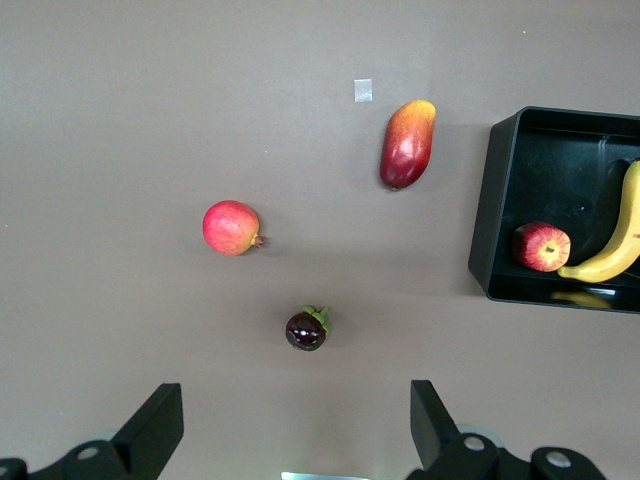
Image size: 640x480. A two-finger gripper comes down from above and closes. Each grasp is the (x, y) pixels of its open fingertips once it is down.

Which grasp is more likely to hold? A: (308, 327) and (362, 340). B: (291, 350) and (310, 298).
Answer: B

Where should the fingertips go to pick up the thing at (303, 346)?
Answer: [[281, 323], [335, 332]]

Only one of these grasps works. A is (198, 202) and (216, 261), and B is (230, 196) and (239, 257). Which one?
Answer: B

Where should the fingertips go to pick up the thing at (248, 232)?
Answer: [[214, 200], [249, 252]]

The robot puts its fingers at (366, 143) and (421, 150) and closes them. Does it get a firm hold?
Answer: No

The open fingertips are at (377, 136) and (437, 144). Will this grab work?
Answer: Yes

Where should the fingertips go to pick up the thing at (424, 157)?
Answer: [[376, 140], [436, 150]]

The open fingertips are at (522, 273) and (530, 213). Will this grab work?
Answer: Yes

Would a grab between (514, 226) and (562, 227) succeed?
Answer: Yes

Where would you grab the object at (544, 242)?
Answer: [[509, 262], [562, 227]]

